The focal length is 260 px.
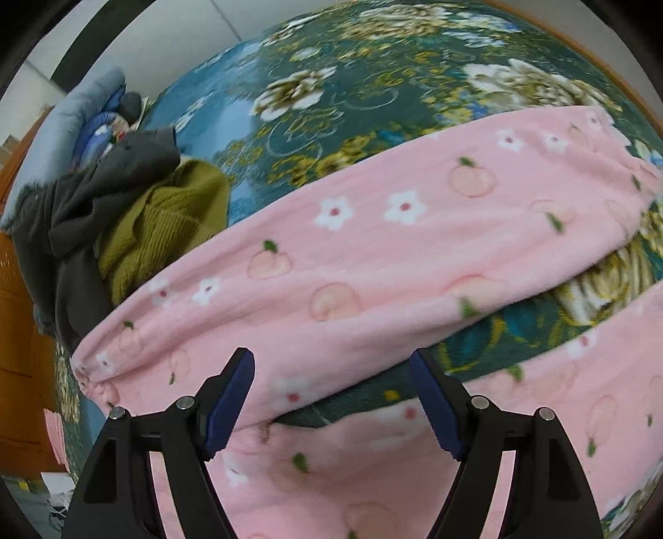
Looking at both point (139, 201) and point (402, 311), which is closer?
point (402, 311)

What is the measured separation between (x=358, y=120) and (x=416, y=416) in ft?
1.000

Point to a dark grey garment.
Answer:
[83,207]

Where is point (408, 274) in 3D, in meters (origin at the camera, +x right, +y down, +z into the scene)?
(0.057, -0.009, 0.173)

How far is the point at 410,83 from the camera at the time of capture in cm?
25.1

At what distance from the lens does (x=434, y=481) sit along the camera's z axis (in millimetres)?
124

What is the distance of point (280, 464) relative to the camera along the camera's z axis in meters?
0.160

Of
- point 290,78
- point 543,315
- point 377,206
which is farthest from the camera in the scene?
point 290,78

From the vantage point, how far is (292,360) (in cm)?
18.2

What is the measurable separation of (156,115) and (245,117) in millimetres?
708

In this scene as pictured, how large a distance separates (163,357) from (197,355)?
5.0 centimetres

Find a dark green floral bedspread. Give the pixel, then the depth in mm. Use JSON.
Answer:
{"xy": [344, 116], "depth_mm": 269}

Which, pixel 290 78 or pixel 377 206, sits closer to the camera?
pixel 377 206

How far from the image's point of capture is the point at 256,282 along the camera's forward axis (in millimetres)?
220

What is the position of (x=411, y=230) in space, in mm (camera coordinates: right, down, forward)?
(65, -44, 188)

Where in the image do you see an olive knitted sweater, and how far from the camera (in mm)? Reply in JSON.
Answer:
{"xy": [166, 224], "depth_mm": 250}

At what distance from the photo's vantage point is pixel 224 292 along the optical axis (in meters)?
0.224

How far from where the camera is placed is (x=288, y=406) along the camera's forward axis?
176 mm

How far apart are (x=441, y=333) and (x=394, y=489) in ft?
0.376

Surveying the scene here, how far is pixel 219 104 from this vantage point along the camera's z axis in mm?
422
